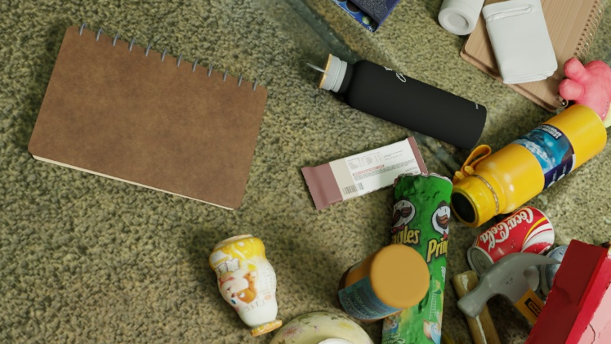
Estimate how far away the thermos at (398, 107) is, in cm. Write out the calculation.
Edges: (309, 65), (483, 130)
True size parallel to the image plane ≈ 23.3 cm
Apparent size = √((483 - 309)² + (130 - 65)²) = 186 px
Focal length ≈ 750 px
Distance from the camera = focal length · true size / apparent size = 750 · 23.3 / 186 = 94.0 cm
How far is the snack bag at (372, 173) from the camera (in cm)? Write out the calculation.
Edges: (309, 189), (419, 151)
True size parallel to the image plane ≈ 14.5 cm
Apparent size = √((419 - 309)² + (189 - 151)²) = 116 px
Distance from the camera = focal length · true size / apparent size = 750 · 14.5 / 116 = 93.8 cm
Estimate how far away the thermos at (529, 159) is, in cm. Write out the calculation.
Edges: (452, 198), (606, 130)
True size parallel to the image plane ≈ 22.3 cm
Apparent size = √((606 - 452)² + (198 - 130)²) = 168 px
Distance from the camera = focal length · true size / apparent size = 750 · 22.3 / 168 = 99.6 cm
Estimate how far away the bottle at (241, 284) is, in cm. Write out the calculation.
Edges: (229, 237), (265, 333)
True size parallel to the image plane ≈ 11.3 cm
Apparent size = √((265 - 229)² + (333 - 237)²) = 103 px
Distance from the camera = focal length · true size / apparent size = 750 · 11.3 / 103 = 82.3 cm
